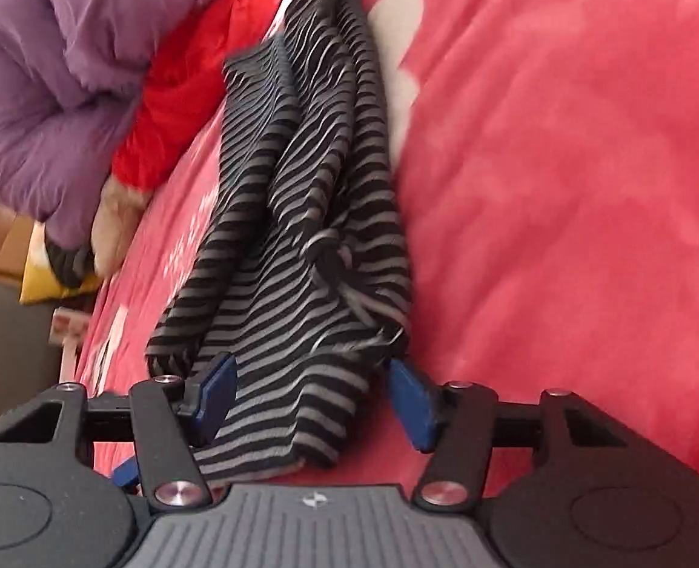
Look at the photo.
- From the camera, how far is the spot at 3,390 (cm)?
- 92.9 cm.
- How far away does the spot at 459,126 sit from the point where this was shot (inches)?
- 7.2 in.
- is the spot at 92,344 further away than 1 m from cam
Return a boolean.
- False
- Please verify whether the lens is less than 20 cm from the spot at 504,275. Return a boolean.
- True
